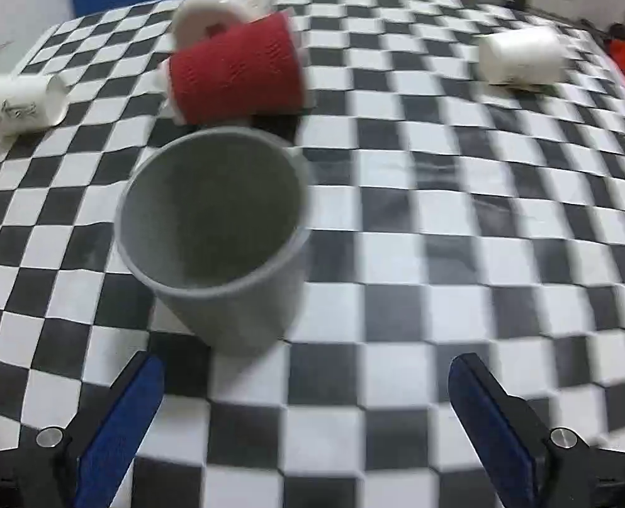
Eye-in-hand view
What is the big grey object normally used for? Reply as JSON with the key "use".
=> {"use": "holding drinks"}
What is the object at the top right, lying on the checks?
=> A white cup on its side
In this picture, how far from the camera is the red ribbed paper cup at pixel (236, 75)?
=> Close to 0.210 m.
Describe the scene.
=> Several cups are on a surface with a black and white checkered pattern. A grey one stands open in front of a red one lying on its side, and white ones lie further off to the left and right. Two dark gripper fingers with blue inner faces reach in from the bottom of the picture.
